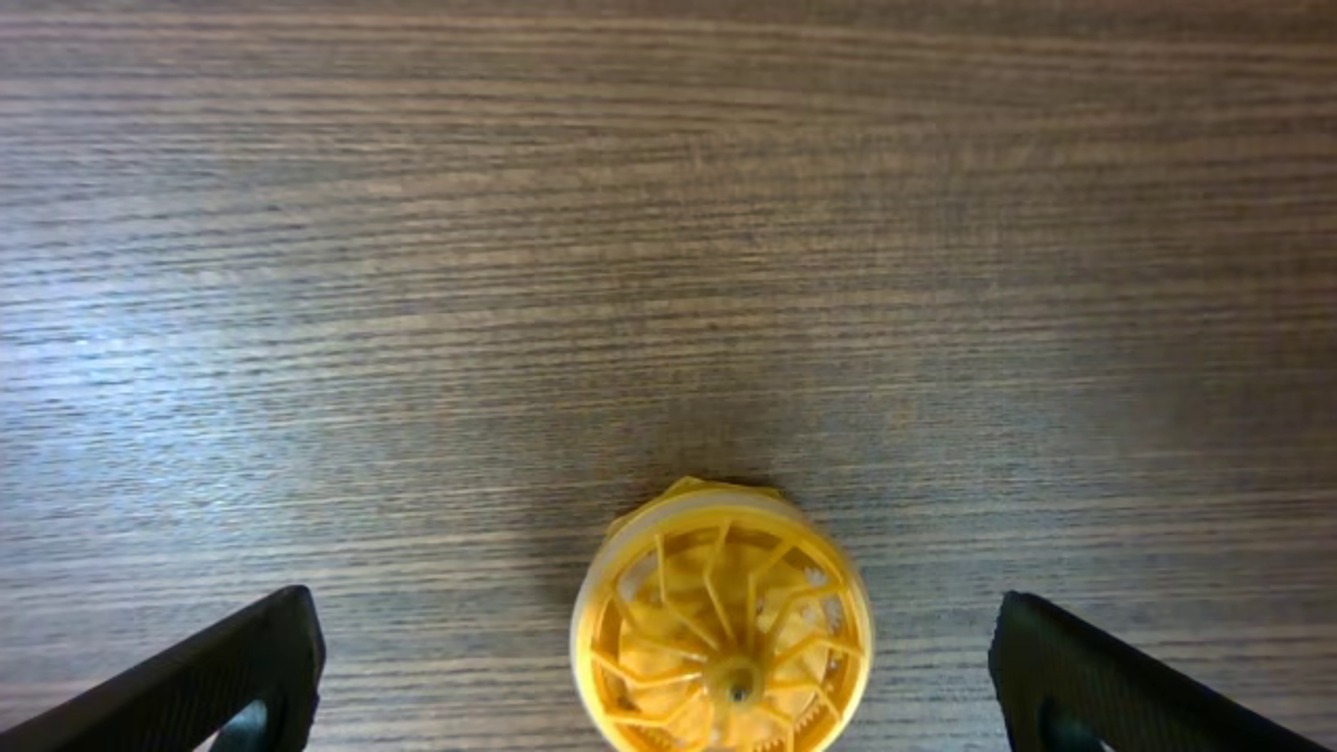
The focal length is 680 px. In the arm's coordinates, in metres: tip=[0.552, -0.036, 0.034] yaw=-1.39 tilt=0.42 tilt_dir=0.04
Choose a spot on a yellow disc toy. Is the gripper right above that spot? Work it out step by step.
Yellow disc toy: pixel (721, 623)
Spot straight below the gripper: (655, 582)
Gap right in the picture ≈ 0.011 m
Gap up in the picture ≈ -0.006 m
Picture right, in the arm's axes = (cos(yaw), sin(yaw)) = (cos(-1.39), sin(-1.39)) = (0.180, -0.984)
Picture up, in the arm's axes = (-sin(yaw), cos(yaw)) = (0.984, 0.180)
Move = gap right · picture right + gap up · picture up = 0.011 · (0.180, -0.984) + (-0.006) · (0.984, 0.180) = (-0.004, -0.012) m
Goal = tip + move = (0.552, -0.036) + (-0.004, -0.012) = (0.548, -0.048) m
Length of the move = √((-0.004)² + (-0.012)²) = 0.013 m
Lined up (within 0.02 m)? 0.013 < 0.02, so yes
